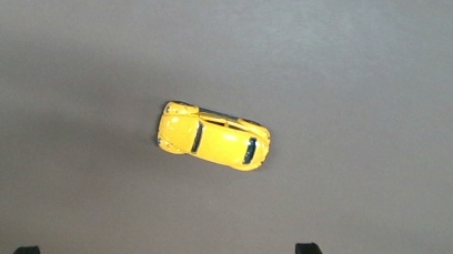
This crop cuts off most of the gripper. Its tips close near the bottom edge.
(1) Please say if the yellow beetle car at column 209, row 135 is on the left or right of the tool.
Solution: Right.
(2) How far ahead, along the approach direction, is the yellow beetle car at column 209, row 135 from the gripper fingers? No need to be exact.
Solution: 21 centimeters.
